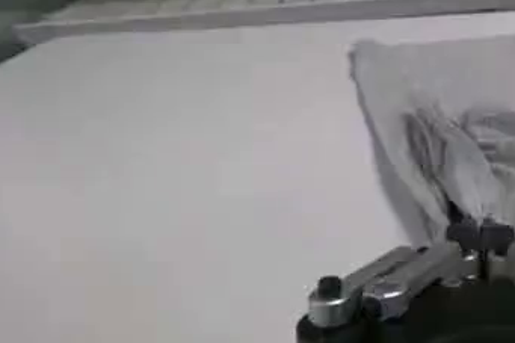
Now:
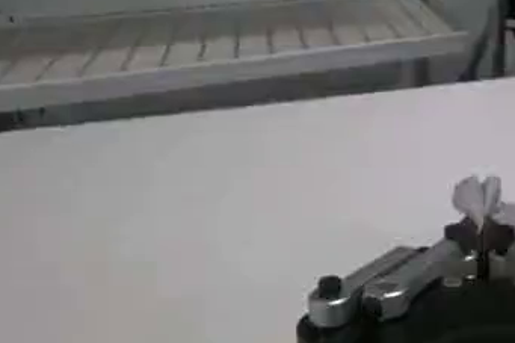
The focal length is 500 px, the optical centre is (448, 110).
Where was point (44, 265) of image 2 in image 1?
[146, 107]
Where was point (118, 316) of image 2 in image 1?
[198, 138]
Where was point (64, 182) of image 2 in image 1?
[164, 62]
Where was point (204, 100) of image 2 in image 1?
hidden
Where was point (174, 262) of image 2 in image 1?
[244, 111]
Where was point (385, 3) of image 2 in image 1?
out of view
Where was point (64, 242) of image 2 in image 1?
[161, 96]
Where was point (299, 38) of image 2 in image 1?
out of view
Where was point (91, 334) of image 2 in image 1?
[177, 147]
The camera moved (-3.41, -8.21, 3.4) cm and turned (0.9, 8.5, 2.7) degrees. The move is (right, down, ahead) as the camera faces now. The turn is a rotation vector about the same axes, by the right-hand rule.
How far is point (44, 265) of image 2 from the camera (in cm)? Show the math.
Match in image 1: (146, 107)
Lens distortion: small
With the camera's turn undone = (146, 107) rotated by (-0.9, -8.5, -2.7) degrees = (34, 133)
Parallax in y = 133 − 265 = -132 px
Pixels from centre = 133 − 110 = 23 px
Depth = (focal length × move down − pixels from centre × move ahead) ÷ parallax = (500 × (-8.21) − 23 × 3.4) ÷ (-132) = (-4105 − 78.2) ÷ (-132) = -4183.2 ÷ (-132) = 31.7 cm
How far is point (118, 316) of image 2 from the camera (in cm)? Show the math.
Match in image 1: (198, 138)
Lens distortion: small
With the camera's turn undone = (198, 138) rotated by (-0.9, -8.5, -2.7) degrees = (99, 164)
Parallax in y = 164 − 316 = -152 px
Pixels from centre = 164 − 110 = 54 px
Depth = (focal length × move down − pixels from centre × move ahead) ÷ parallax = (500 × (-8.21) − 54 × 3.4) ÷ (-152) = (-4105 − 183.6) ÷ (-152) = -4288.6 ÷ (-152) = 28.2 cm
